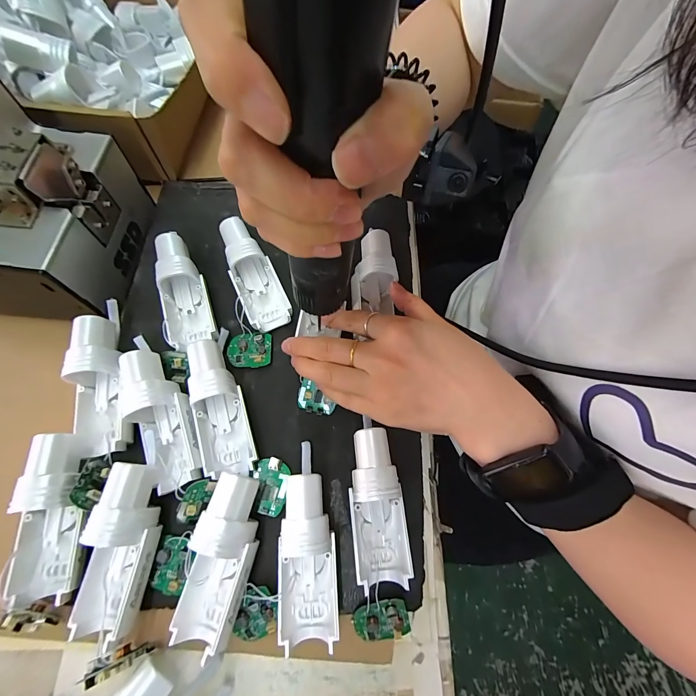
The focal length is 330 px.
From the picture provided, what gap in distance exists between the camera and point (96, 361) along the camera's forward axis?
0.217 metres

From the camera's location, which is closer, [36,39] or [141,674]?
[141,674]

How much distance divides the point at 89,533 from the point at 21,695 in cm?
11.5

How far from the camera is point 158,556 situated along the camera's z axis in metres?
0.205

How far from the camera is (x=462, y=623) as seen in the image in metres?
0.802

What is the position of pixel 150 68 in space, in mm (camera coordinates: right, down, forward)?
(-211, -300, 353)

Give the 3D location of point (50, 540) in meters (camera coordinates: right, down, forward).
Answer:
(-0.178, 0.115, 0.198)

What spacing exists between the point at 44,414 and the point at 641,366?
39.5 cm

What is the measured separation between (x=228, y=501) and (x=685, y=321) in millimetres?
251

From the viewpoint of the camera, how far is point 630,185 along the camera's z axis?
6.66 inches

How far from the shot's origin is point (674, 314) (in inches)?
6.19

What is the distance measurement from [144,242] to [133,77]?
14.9cm

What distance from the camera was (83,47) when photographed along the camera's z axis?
0.321 m

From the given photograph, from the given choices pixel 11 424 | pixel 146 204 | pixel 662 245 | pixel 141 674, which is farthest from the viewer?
pixel 146 204

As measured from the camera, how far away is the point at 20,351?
26.6 centimetres

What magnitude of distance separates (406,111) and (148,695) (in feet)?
0.991

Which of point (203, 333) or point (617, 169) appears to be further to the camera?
point (203, 333)

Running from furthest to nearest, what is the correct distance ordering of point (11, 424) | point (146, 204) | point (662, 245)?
1. point (146, 204)
2. point (11, 424)
3. point (662, 245)

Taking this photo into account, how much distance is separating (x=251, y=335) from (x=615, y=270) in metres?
0.243

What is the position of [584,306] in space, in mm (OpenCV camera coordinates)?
(138, -24, 192)

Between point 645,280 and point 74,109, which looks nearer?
point 645,280

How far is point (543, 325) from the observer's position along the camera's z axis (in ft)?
0.704

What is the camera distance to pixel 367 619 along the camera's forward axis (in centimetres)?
20.1
